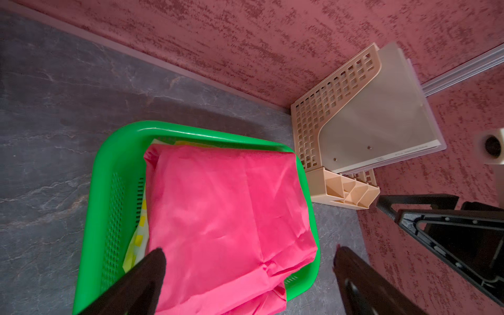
quick check: the red cloth at (228, 209) left or right of the tool tip
Left
How far laterally do the gripper fingers have to travel to be aligned with the green basket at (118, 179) in mm? A rough figure will do.
Left 180 millimetres
By how much should the gripper move forward to bring its tips level with the red cloth at (228, 209) in mm? A rough figure will do.
137 millimetres
